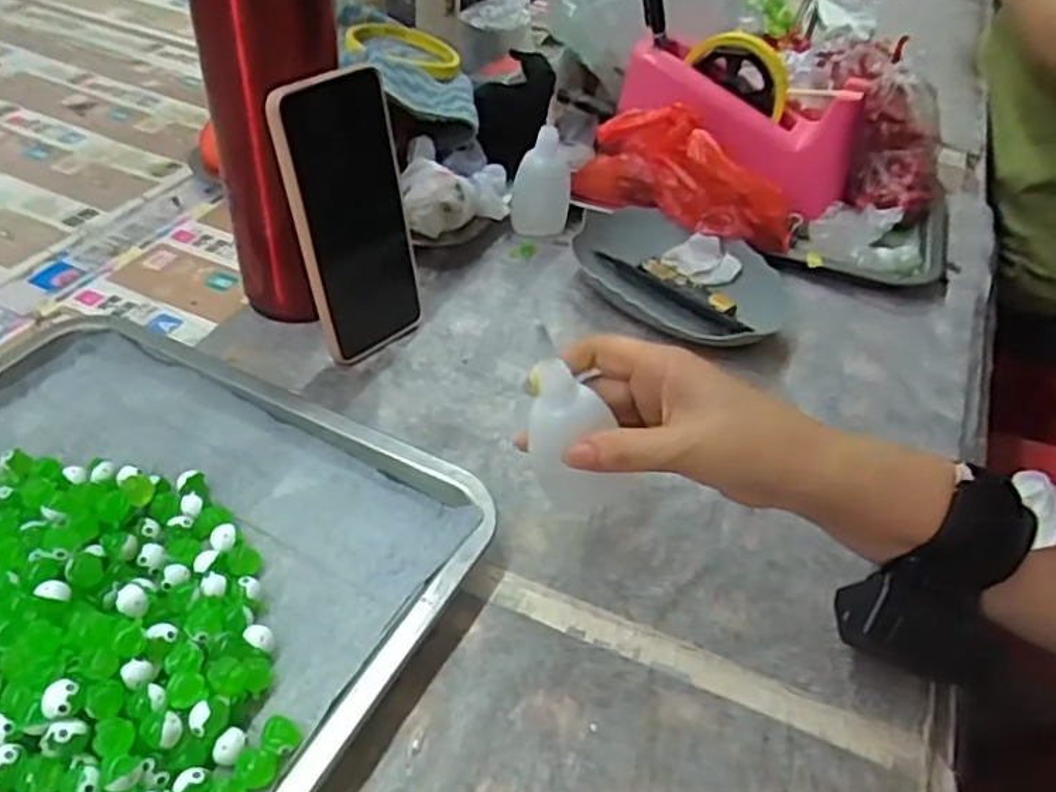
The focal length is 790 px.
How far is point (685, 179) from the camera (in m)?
0.570
